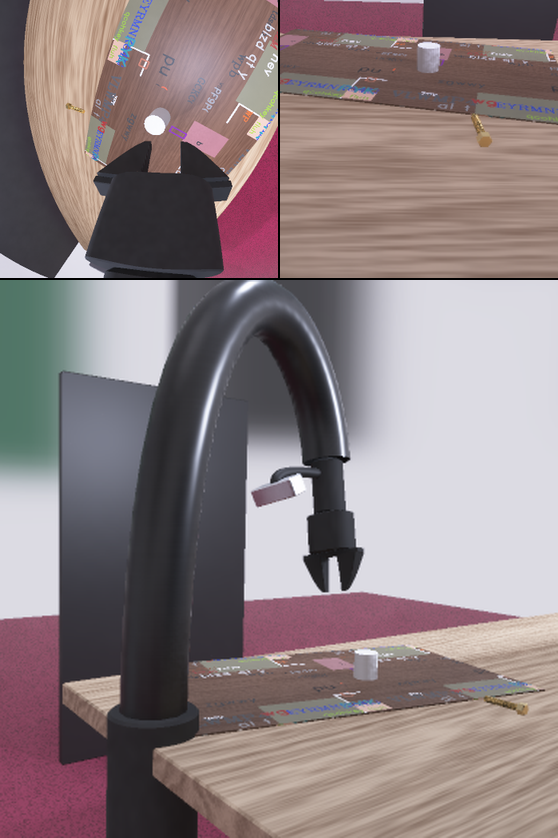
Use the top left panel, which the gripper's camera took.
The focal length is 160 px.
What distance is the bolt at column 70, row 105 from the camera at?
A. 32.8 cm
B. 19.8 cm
A
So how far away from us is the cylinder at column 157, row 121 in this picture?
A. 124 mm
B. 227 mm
B
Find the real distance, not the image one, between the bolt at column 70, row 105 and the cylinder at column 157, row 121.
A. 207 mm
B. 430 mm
A
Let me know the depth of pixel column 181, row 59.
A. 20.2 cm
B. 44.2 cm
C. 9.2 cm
A
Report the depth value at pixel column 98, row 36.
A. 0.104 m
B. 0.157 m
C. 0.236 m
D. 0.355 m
C
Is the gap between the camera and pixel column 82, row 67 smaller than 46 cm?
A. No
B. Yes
B
